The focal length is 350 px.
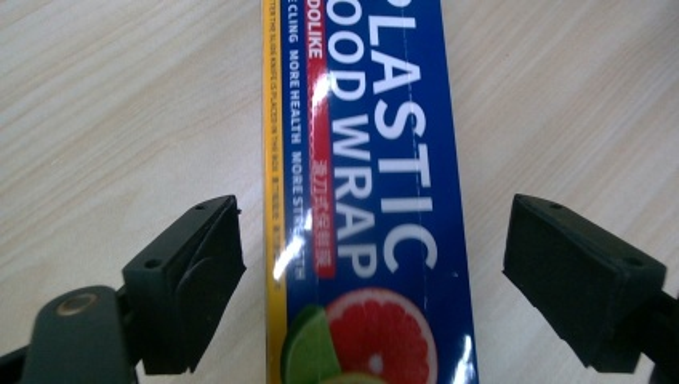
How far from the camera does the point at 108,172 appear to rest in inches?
5.29

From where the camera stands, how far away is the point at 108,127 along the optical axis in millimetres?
137

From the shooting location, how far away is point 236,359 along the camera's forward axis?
13.0 centimetres

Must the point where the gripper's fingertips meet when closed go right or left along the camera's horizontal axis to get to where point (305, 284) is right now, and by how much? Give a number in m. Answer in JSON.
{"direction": "left", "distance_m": 0.018}

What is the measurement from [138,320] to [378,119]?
7.2 centimetres

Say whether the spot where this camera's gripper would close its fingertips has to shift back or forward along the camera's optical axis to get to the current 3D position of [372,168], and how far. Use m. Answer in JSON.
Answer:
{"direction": "back", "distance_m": 0.022}

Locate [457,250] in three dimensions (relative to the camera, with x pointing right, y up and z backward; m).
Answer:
(0.031, -0.015, -0.091)

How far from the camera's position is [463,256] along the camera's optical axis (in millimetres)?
91

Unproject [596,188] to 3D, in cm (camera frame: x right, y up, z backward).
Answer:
(11.7, 0.2, -15.8)

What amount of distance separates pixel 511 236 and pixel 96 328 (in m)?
0.09

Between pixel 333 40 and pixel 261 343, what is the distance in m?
0.11

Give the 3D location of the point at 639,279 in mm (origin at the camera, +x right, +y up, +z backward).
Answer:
(53, -15, -60)

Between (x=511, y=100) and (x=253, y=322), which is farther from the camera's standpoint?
(x=511, y=100)

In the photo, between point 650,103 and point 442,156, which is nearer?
point 442,156

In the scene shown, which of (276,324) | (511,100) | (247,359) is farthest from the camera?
(511,100)

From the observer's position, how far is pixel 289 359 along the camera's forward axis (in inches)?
3.22

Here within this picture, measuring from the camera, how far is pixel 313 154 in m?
0.09

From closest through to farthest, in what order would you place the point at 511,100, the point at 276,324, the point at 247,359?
the point at 276,324 < the point at 247,359 < the point at 511,100

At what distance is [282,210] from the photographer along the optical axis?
0.09m

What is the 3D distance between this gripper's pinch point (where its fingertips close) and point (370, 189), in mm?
24

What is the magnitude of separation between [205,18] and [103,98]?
53 millimetres

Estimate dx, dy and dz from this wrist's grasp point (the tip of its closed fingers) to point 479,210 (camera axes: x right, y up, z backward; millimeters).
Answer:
(50, 0, -36)

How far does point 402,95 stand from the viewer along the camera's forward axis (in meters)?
0.10

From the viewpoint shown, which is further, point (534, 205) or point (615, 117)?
point (615, 117)

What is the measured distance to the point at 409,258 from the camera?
0.09 meters

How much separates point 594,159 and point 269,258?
0.517 feet

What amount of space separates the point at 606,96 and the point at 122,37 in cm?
22.0
